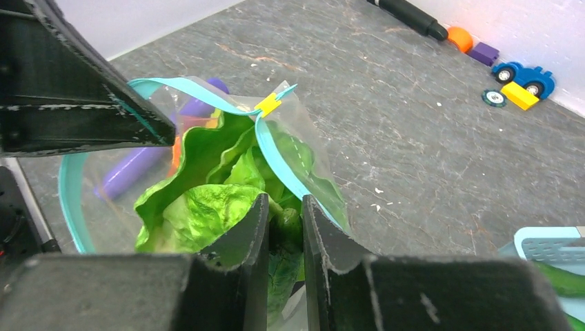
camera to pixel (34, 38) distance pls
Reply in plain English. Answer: Along the camera's viewing axis, pixel (34, 38) is 13.1 centimetres out.
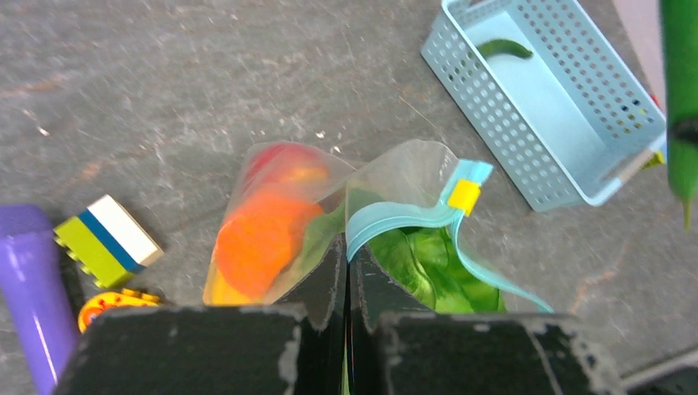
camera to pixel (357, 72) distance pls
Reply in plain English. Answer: Along the camera's viewing axis, pixel (357, 72) is 45.1 centimetres out.
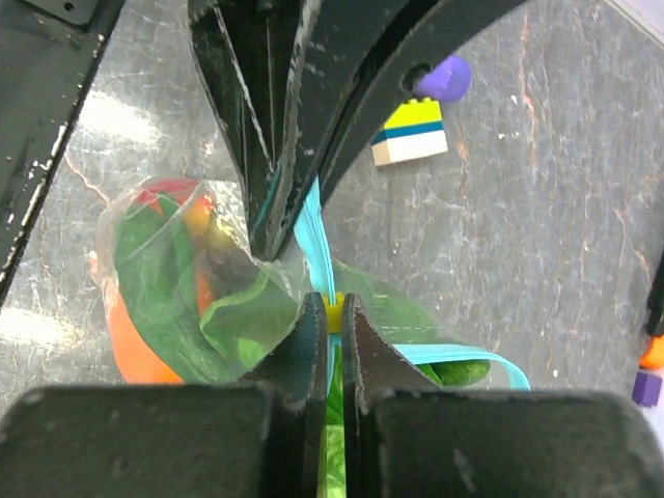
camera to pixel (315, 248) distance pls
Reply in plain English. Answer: Along the camera's viewing axis, pixel (315, 248) is 14.6 centimetres out.
